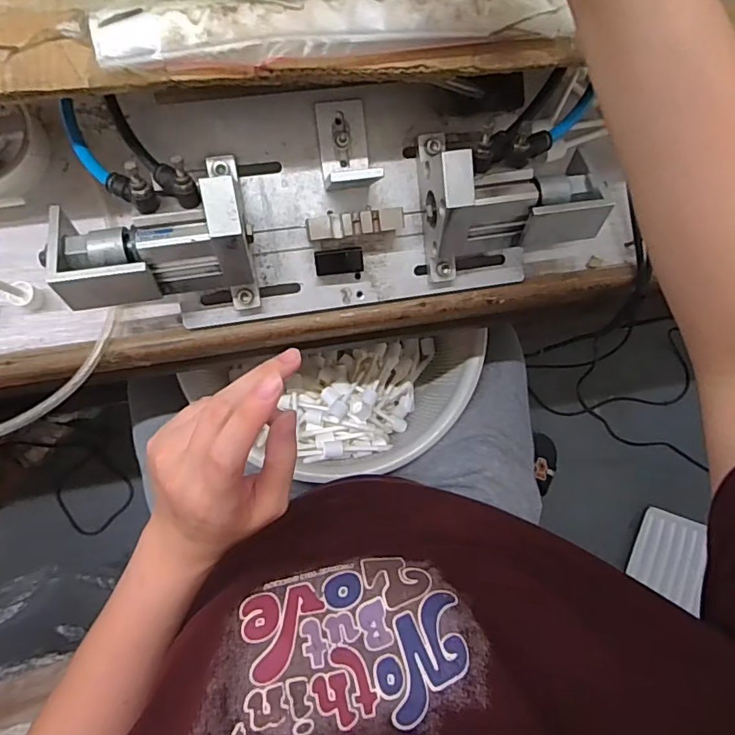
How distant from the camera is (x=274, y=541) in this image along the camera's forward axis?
1.446ft

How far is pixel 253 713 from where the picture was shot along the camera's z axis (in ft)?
0.76

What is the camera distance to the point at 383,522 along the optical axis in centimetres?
41.4

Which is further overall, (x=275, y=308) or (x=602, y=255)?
(x=602, y=255)

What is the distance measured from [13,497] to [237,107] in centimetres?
100.4

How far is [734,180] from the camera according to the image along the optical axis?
21.7 centimetres

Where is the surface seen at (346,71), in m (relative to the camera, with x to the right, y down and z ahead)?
(-0.012, -0.174, 0.306)

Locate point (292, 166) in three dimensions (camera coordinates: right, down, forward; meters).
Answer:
(-0.057, -0.151, 0.392)

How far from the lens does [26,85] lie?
28.8cm

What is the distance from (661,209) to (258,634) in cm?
28.4

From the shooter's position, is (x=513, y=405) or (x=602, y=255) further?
(x=513, y=405)

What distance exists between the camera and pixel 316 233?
374 millimetres

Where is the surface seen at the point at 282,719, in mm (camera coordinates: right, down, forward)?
(-37, 154, 227)

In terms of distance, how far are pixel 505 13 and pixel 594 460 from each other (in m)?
0.98

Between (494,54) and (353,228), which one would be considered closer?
(494,54)

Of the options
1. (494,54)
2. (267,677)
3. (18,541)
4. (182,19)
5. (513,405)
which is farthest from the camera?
(18,541)

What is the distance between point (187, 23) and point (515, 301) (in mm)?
312

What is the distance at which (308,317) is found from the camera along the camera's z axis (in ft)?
1.39

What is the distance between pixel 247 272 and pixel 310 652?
0.784ft

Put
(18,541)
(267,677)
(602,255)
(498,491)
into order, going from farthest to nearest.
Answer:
1. (18,541)
2. (498,491)
3. (602,255)
4. (267,677)

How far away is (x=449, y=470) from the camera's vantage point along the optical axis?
1.900 ft

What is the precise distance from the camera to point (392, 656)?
0.25m

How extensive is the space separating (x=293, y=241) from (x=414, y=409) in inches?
13.74
